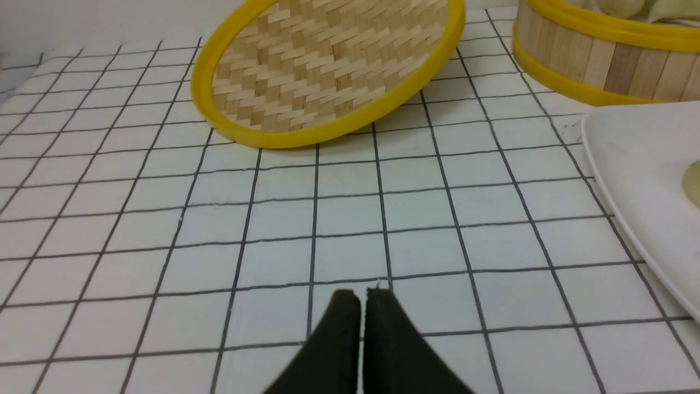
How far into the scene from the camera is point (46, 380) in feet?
0.856

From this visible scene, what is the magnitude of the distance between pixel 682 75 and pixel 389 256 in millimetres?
265

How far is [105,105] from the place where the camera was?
478 mm

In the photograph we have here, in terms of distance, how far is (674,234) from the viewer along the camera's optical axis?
29.6cm

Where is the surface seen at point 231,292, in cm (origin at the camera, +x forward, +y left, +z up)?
(29.6, 7.2, -5.3)

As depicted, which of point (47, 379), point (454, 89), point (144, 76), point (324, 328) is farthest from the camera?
point (144, 76)

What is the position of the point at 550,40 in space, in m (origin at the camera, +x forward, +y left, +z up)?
(0.422, -0.169, 0.139)

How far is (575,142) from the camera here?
0.382 metres

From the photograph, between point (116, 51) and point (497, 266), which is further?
point (116, 51)

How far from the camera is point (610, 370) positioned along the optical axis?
0.796 ft

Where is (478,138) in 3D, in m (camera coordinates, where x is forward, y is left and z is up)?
(0.395, -0.101, 0.052)

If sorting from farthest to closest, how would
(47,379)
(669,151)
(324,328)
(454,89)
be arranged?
(454,89)
(669,151)
(47,379)
(324,328)

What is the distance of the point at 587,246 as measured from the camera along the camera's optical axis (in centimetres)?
30.3

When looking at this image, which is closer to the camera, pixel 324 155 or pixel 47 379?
pixel 47 379

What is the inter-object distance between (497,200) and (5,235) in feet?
1.134

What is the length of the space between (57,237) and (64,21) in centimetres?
34.8

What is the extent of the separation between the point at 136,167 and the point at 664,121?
16.03 inches

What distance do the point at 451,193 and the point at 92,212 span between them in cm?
26.0

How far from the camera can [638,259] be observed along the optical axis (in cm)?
29.3

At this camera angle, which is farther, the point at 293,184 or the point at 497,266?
the point at 293,184

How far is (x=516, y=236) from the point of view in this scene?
31.3 cm

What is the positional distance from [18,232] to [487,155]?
1.129 ft

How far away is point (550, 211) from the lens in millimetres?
328
